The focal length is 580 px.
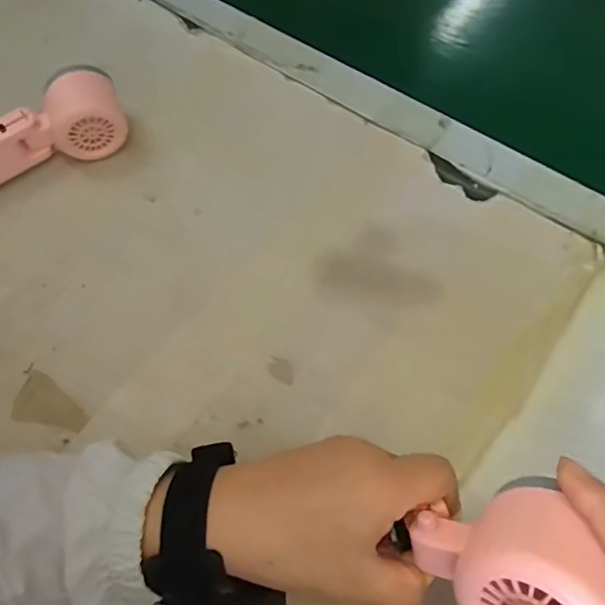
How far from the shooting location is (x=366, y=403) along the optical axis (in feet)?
1.221

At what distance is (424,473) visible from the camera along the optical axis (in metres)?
0.271

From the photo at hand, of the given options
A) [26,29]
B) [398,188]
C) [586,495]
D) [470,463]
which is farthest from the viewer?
[26,29]

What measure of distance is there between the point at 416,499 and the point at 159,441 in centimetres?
16.9

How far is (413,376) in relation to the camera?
378mm

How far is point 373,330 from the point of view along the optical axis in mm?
390

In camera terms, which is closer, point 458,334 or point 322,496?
point 322,496

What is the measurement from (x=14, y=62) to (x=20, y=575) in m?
0.540

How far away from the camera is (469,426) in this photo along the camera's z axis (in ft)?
1.204

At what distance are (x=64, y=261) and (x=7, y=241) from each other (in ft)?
0.179

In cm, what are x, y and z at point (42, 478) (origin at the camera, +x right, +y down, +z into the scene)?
(-13.2, 8.9, 28.7)

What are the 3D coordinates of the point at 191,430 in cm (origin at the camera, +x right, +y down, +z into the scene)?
(-7.1, 8.1, 36.5)

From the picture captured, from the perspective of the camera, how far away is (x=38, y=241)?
16.50 inches

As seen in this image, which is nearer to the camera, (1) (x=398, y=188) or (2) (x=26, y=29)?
(1) (x=398, y=188)

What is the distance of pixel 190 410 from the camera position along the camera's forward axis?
0.373 metres

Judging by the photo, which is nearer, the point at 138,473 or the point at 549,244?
the point at 138,473

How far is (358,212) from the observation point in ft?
1.463

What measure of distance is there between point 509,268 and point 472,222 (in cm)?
4.2

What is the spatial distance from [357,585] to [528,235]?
0.909 ft

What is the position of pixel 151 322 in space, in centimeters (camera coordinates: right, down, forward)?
(-10.7, 1.4, 40.3)

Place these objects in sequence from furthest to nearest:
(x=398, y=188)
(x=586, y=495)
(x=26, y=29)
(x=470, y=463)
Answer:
(x=26, y=29) → (x=398, y=188) → (x=470, y=463) → (x=586, y=495)

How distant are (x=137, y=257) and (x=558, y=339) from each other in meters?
0.295

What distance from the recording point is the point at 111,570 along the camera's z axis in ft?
0.843
